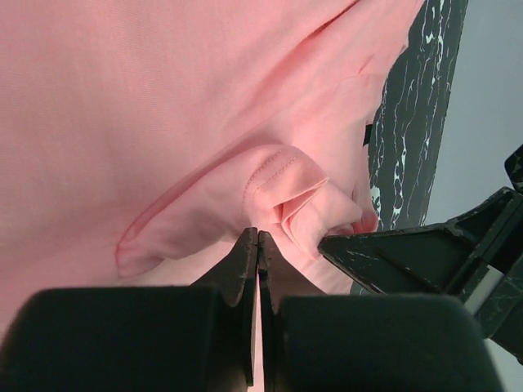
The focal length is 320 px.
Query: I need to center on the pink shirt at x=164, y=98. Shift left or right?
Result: Left
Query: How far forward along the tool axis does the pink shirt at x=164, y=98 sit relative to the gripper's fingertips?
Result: 2.1 cm
